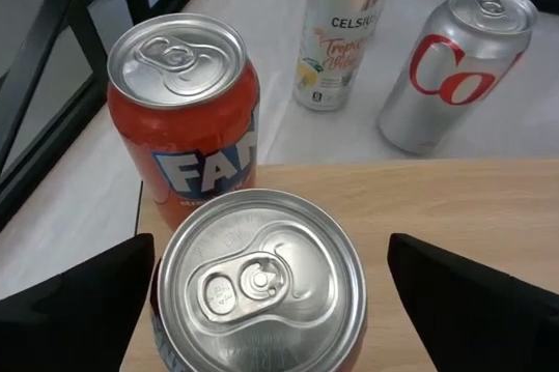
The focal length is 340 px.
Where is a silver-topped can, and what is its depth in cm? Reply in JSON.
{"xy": [259, 284], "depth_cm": 8.9}
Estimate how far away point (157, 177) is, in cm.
15.3
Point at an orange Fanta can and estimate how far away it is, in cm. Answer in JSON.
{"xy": [183, 113], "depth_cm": 12.3}
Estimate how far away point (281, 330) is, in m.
0.084
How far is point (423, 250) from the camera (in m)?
0.090
